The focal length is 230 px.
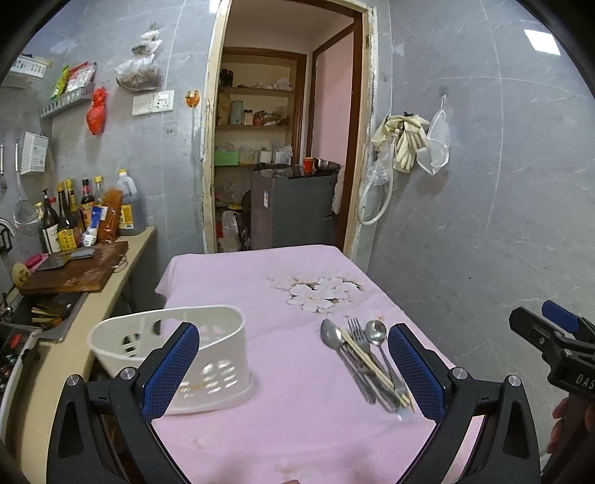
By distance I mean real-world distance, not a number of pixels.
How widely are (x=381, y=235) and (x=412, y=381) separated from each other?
1136mm

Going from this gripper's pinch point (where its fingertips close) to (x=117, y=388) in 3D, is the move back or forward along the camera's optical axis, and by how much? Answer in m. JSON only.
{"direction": "back", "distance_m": 0.079}

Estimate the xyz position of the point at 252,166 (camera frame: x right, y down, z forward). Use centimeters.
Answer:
(-39.0, -87.5, 202.1)

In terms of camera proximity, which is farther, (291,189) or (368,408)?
(291,189)

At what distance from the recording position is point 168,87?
58.2 centimetres

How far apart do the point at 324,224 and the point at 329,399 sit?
1329mm

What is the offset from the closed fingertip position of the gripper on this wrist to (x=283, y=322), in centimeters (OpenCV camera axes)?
(-1.8, 8.0, 28.3)

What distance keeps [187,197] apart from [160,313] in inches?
28.06

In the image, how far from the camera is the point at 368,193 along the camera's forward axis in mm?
1041

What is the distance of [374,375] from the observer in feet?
1.001

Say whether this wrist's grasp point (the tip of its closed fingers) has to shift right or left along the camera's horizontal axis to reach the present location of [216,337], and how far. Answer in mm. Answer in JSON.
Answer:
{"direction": "left", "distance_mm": 98}

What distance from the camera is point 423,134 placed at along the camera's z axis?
676mm

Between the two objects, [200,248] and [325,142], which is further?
[325,142]

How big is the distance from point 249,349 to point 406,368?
1.008ft

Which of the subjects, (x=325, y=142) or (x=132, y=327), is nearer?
(x=132, y=327)

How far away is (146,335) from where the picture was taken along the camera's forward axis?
23.1 cm

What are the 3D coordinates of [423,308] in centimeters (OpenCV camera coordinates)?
(56.9, 21.3, 87.5)

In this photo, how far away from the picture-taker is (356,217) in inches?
44.36

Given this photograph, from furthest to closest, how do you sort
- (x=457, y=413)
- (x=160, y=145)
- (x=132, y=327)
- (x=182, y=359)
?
1. (x=160, y=145)
2. (x=132, y=327)
3. (x=182, y=359)
4. (x=457, y=413)

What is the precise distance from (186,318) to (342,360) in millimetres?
242

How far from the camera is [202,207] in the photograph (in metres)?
0.863

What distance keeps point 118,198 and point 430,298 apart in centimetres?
127.9

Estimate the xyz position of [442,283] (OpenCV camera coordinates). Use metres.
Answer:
(0.591, 0.096, 0.773)

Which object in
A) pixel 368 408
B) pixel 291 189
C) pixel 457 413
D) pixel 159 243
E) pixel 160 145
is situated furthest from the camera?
pixel 291 189

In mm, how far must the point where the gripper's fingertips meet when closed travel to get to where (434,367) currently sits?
83

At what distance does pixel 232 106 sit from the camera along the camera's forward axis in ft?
5.652

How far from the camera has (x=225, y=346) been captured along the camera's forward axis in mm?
210
